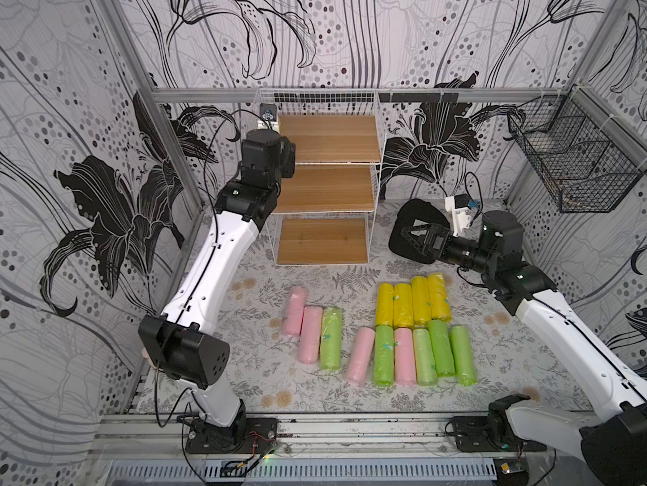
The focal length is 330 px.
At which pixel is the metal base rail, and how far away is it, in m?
(395, 447), 0.743 m
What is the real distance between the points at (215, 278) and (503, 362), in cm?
77.3
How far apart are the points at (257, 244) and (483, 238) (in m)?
0.742
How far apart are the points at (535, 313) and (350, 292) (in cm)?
56.0
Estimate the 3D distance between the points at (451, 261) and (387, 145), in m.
0.552
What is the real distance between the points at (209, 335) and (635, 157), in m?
0.931
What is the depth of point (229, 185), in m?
0.538
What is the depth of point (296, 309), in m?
0.923
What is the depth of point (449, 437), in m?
0.745
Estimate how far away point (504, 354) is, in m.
0.872
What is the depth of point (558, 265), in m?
1.019
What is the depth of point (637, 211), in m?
0.750
